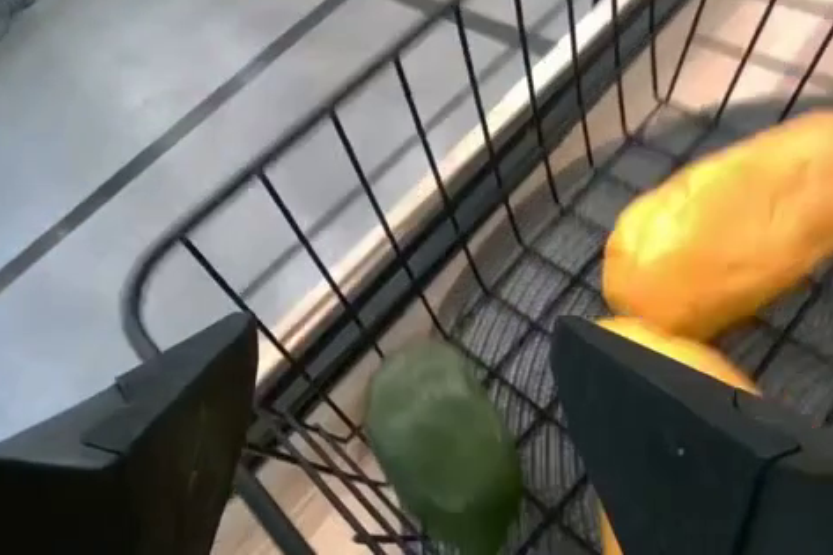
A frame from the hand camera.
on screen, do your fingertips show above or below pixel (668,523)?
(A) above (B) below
(A)
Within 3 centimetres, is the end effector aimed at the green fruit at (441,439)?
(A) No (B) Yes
(A)
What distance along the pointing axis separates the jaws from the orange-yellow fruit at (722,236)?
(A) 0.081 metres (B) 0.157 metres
(A)
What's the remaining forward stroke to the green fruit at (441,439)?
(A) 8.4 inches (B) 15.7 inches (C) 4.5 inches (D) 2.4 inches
(D)
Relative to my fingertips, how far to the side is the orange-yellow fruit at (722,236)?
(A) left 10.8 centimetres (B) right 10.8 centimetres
(B)
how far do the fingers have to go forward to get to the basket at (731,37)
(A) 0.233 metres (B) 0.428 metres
(A)
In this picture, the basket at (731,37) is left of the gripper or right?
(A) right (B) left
(A)
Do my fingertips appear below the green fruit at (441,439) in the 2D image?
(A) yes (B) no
(B)
